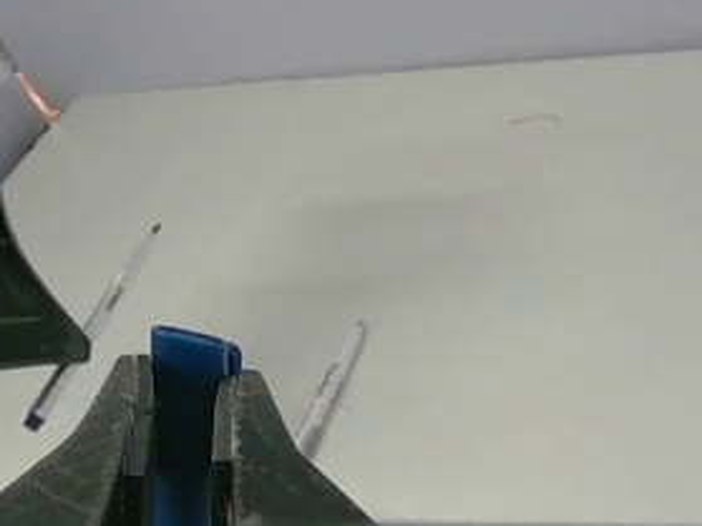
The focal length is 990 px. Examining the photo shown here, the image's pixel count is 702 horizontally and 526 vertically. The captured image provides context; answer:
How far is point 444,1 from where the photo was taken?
737 millimetres

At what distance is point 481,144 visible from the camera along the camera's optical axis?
0.692m

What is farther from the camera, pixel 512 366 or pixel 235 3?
pixel 235 3

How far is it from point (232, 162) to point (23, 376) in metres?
0.236

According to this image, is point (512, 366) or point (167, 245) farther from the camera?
point (167, 245)

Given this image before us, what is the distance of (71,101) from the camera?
983 mm

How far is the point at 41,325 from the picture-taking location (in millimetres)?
484

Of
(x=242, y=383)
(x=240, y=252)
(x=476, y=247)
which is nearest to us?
(x=242, y=383)

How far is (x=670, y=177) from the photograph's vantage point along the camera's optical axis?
0.607 metres

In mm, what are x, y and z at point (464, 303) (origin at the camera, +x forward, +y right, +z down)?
(589, 64, 23)

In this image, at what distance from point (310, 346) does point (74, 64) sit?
1.586 feet

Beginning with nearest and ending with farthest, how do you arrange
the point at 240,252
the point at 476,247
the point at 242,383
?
the point at 242,383 → the point at 476,247 → the point at 240,252

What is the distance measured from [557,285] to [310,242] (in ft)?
0.591

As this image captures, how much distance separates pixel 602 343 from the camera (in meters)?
0.536

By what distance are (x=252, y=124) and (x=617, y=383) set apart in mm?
409

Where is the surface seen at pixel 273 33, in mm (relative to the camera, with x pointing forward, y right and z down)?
(822, -66, -190)

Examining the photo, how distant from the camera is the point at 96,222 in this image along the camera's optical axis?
0.794 m

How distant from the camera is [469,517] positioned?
0.486 m

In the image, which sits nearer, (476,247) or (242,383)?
(242,383)

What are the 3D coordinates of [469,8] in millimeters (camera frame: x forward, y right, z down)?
(735, 84, -185)

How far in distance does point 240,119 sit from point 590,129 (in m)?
0.301

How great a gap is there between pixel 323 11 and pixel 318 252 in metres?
0.226

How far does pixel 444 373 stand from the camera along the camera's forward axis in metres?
0.557
